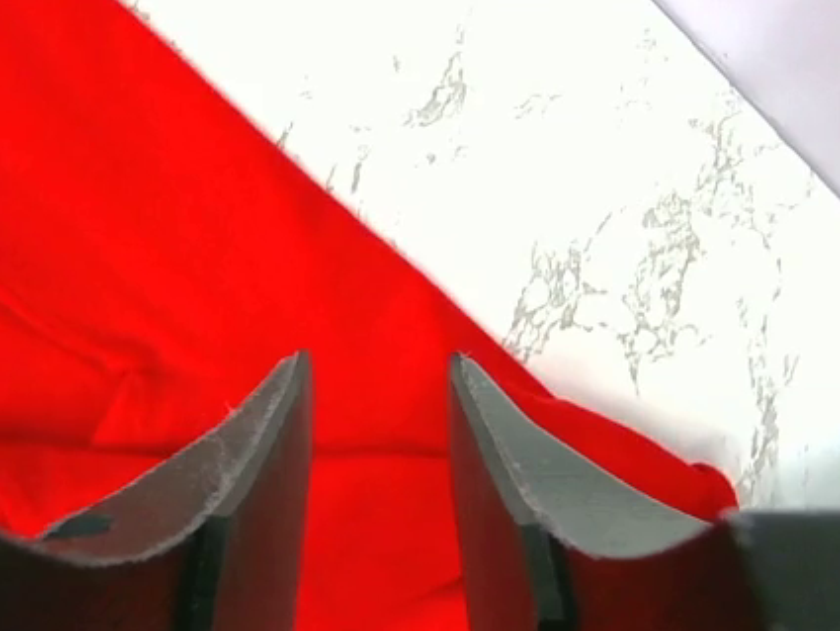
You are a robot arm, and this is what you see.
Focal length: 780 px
Question: Do we move right or left to line up with the red cloth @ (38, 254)?
Answer: Left

Question: Please tell me the depth of the red cloth as seen from the camera. I need it in centimeters.
Answer: 25.3 centimetres

